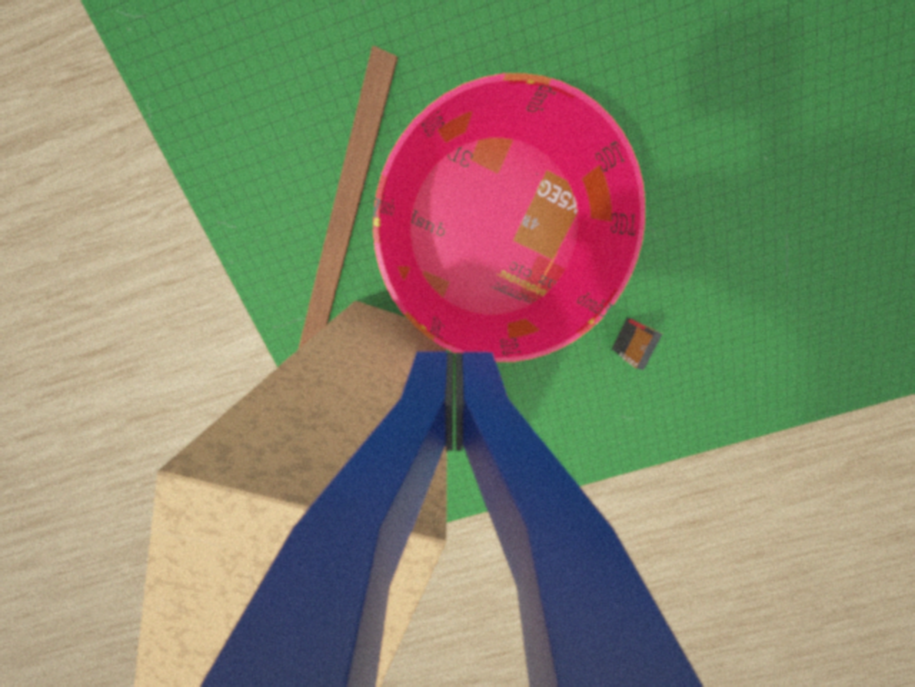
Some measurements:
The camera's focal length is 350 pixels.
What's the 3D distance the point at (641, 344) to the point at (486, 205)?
18.5 centimetres.
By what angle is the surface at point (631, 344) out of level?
90 degrees.
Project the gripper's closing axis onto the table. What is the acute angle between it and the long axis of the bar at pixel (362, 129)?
70 degrees.
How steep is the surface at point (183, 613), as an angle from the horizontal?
0 degrees.
